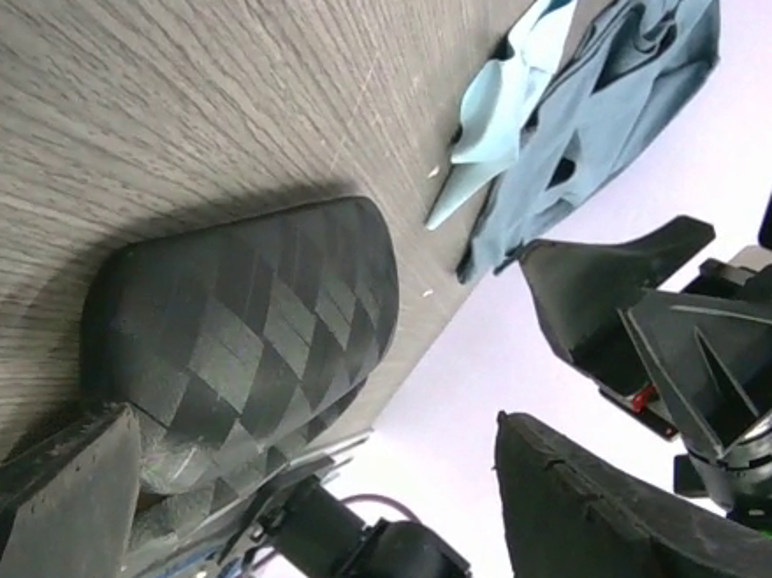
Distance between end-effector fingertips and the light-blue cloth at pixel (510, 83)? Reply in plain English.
Straight-line range from the fingertips to the light-blue cloth at pixel (510, 83): 22.4 cm.
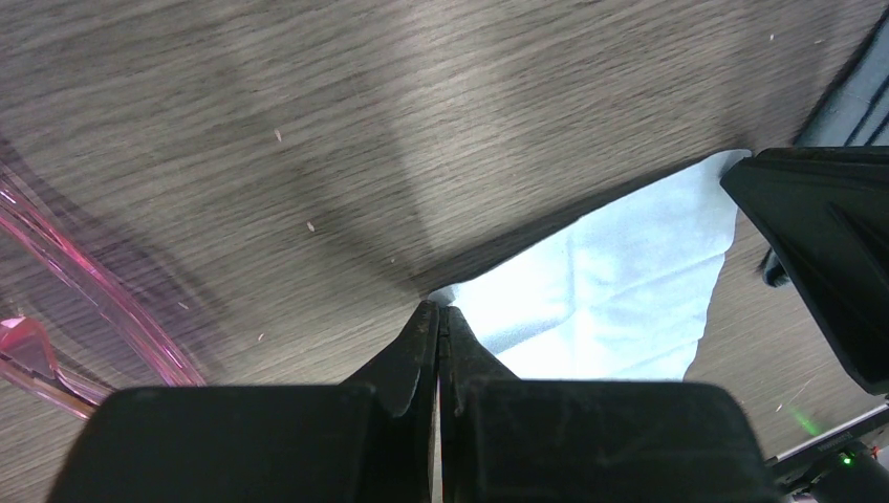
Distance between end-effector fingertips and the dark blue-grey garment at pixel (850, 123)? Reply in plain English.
Straight-line range from the fingertips to the dark blue-grey garment at pixel (850, 123): 16.9 cm.
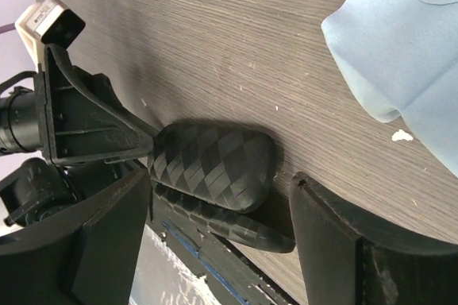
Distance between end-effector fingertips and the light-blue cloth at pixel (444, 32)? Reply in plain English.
Straight-line range from the fingertips to the light-blue cloth: 11.0 cm.
